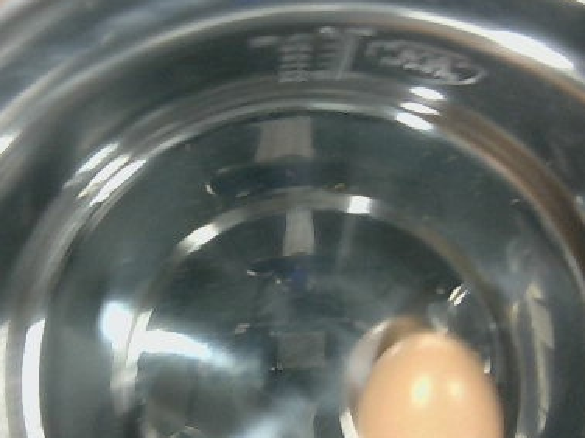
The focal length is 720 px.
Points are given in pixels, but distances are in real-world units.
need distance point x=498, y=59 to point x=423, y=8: about 23 millimetres
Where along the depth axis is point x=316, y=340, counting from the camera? about 248 millimetres
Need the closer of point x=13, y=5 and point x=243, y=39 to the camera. point x=13, y=5
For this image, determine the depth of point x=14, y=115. about 162 millimetres
